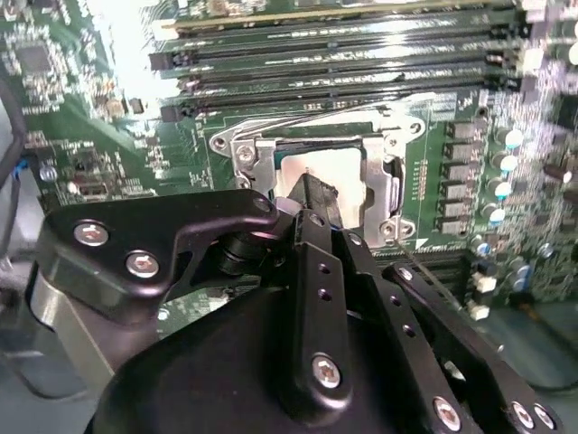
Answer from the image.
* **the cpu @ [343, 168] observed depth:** 172 mm
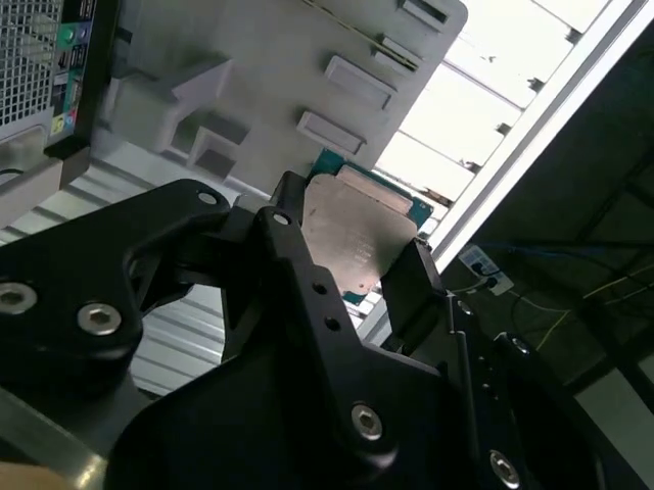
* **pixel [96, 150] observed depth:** 364 mm
